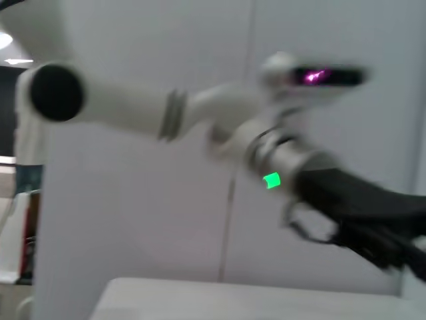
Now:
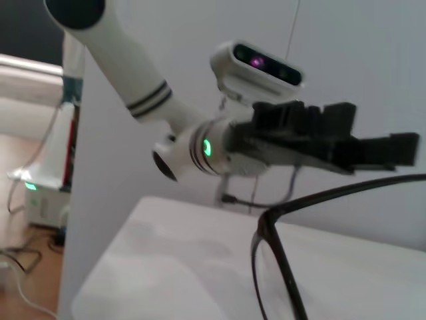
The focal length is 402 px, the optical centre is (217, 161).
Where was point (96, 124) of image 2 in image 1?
[58, 210]
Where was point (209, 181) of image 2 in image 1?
[178, 255]
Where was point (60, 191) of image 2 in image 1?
[17, 284]
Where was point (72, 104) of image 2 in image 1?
[26, 193]
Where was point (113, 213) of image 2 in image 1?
[80, 302]
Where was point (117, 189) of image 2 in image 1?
[83, 275]
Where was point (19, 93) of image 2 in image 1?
out of view
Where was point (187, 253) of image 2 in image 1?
out of view
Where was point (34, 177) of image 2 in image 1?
out of view
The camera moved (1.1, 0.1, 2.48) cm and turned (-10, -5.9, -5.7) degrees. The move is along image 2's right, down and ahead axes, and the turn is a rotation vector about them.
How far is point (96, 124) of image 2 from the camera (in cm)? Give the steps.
Match in image 1: (58, 210)
Lens distortion: small
Corrected for the turn = (58, 210) rotated by (10, 5.9, 5.7) degrees = (104, 126)
Disparity in x = 104 - 96 = 8 px, too small to triangulate
Estimated depth ≈ 78.2 cm
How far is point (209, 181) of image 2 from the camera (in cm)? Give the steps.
Match in image 1: (178, 255)
Lens distortion: small
Corrected for the turn = (178, 255) rotated by (10, 5.9, 5.7) degrees = (215, 181)
Disparity in x = 215 - 209 = 6 px, too small to triangulate
Estimated depth ≈ 78.8 cm
